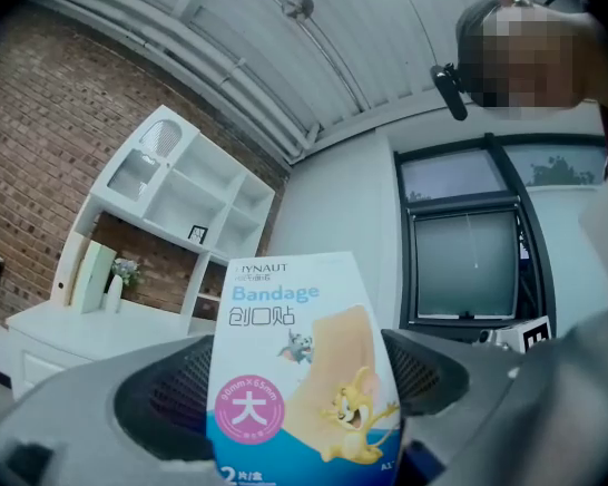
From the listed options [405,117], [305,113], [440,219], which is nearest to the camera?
[440,219]

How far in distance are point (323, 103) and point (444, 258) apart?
1.738 metres

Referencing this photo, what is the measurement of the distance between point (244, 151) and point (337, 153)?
92.4 centimetres

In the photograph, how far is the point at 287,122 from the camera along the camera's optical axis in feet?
4.320

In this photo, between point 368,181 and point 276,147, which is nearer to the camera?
point 368,181

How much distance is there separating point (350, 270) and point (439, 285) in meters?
1.208

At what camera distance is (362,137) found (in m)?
1.510

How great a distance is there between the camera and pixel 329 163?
1.622 meters

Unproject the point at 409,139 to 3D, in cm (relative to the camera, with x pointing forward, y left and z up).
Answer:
(129.9, -96.7, 95.9)

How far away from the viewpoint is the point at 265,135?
4.845 feet

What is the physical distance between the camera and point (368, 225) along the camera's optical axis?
3.505ft

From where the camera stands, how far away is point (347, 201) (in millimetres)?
1258

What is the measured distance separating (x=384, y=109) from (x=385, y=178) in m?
0.823

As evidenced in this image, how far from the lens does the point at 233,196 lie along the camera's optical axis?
104.2 cm

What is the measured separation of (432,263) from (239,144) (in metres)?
1.894

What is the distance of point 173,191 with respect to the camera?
0.920 metres

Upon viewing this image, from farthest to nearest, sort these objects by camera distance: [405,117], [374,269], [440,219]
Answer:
[405,117]
[440,219]
[374,269]

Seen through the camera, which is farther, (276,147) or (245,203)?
(276,147)

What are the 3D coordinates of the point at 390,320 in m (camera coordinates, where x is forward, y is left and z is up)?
(0.718, -0.422, -0.368)

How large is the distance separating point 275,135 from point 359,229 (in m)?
1.172

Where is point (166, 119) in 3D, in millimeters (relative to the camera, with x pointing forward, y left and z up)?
(685, 777, 732)

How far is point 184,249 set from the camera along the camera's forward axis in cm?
101.4

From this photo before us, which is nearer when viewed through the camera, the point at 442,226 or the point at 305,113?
the point at 442,226
